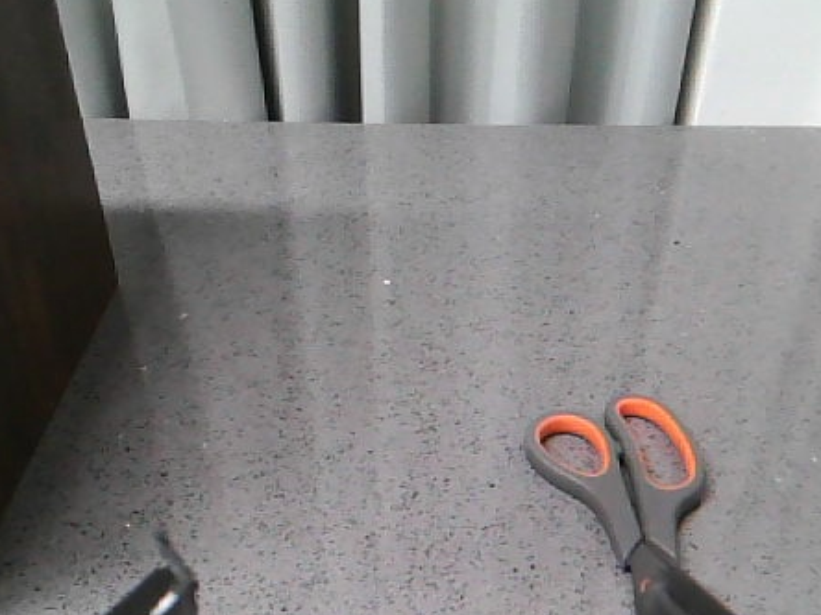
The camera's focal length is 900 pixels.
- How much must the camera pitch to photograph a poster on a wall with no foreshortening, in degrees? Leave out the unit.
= 33
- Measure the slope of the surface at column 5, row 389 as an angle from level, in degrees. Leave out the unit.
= 89
